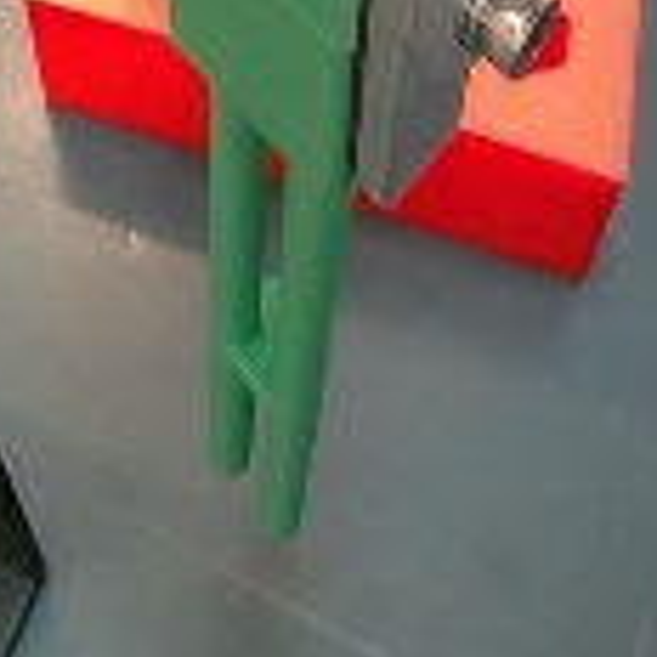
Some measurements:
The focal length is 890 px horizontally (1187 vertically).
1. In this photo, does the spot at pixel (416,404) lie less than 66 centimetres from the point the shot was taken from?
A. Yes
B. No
A
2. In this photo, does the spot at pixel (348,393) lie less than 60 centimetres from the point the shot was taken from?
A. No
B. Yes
B
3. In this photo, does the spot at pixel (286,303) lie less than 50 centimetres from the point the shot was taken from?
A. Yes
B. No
A
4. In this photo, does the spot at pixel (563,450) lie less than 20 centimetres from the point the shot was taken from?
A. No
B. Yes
A
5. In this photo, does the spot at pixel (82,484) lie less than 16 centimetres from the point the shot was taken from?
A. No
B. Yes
A
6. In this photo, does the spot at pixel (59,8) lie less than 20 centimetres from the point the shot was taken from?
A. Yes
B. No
B
